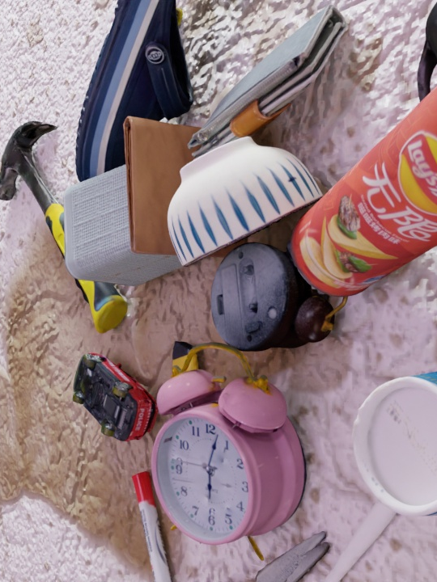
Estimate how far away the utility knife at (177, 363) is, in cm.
64.7
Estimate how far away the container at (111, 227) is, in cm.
67.0
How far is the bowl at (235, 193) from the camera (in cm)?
54.8
